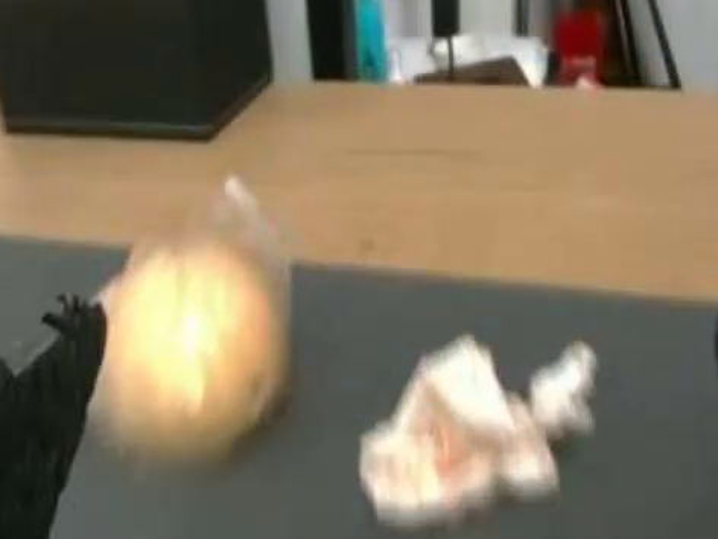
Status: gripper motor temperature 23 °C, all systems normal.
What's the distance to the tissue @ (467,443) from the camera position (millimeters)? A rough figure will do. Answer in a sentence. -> The distance between the lens and the tissue @ (467,443) is 265 millimeters.
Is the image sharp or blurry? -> Blurry
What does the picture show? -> A round, yellowish-tan object in clear plastic and some crumpled white pieces sit on a dark grey surface, with a light wooden surface behind them.
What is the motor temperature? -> 23 °C
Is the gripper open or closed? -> It looks open
